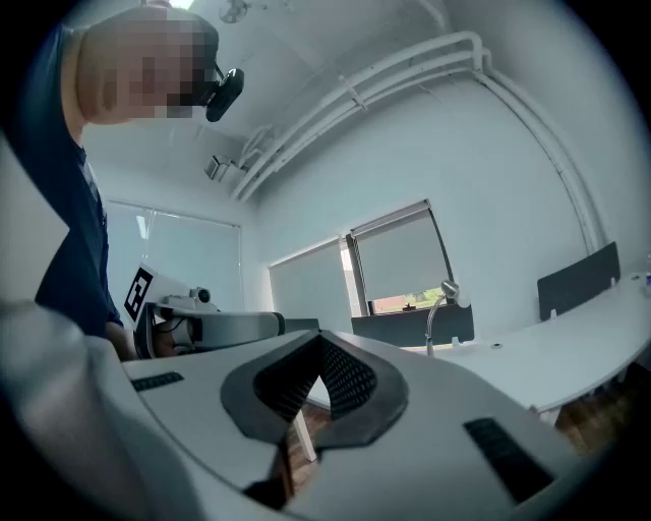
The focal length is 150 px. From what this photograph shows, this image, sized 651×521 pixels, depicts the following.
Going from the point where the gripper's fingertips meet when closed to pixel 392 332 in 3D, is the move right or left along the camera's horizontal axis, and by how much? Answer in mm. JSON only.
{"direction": "right", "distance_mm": 466}

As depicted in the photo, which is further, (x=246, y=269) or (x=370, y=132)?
(x=246, y=269)

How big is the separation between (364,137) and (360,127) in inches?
7.01

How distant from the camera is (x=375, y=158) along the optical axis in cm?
119.8

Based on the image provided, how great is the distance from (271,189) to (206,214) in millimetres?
996

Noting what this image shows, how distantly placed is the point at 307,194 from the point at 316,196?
157mm

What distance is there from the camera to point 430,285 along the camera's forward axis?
1.031 meters

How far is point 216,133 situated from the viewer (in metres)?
1.852

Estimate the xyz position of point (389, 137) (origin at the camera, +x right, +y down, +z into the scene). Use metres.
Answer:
(0.587, -1.085, 1.119)

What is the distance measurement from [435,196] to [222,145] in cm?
305.8

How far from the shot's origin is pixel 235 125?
1666 millimetres

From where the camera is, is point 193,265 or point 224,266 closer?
point 193,265

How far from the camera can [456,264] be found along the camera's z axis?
0.789m

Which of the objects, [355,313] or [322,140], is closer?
[355,313]

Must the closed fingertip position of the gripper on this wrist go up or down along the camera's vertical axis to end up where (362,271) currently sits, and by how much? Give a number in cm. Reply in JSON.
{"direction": "down", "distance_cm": 6.9}

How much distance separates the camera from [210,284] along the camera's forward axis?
1.657 meters

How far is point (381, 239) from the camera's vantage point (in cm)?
128.8

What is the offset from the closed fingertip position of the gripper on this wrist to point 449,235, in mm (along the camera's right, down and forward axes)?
(819, -198, 726)

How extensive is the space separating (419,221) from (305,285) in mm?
1321

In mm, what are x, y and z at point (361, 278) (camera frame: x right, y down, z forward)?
(347, 189, 1388)

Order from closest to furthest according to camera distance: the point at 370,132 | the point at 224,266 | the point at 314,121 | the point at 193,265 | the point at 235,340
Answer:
the point at 235,340
the point at 370,132
the point at 314,121
the point at 193,265
the point at 224,266

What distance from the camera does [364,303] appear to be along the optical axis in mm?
1361

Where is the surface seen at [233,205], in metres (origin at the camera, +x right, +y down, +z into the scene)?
(-1.365, -0.797, 2.055)

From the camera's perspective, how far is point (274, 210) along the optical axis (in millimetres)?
2064

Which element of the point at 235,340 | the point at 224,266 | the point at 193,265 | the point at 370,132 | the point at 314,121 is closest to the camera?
the point at 235,340

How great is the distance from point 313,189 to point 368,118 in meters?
0.983

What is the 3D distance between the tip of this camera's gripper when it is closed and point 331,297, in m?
1.450
